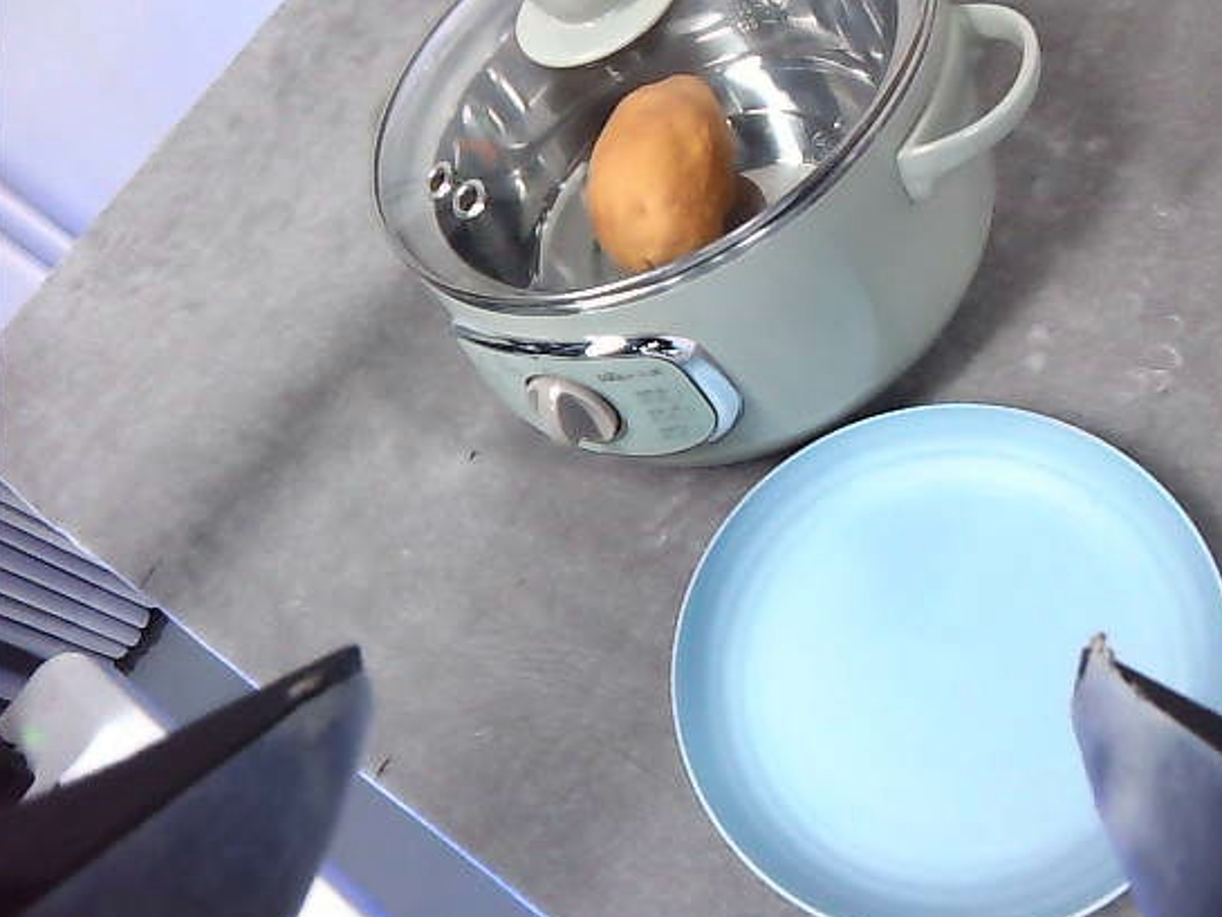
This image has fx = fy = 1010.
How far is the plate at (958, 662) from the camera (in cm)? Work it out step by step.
Real span ≈ 19.9 cm
Edges: (797, 903), (1095, 437)
Span in pixels = √((1095 - 797)² + (903 - 437)²) = 553 px
Depth = focal length × real span / span in pixels = 1010 × 19.9 / 553 = 36.3 cm
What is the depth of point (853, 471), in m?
0.42
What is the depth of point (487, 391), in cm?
53.8
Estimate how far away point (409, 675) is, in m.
0.47
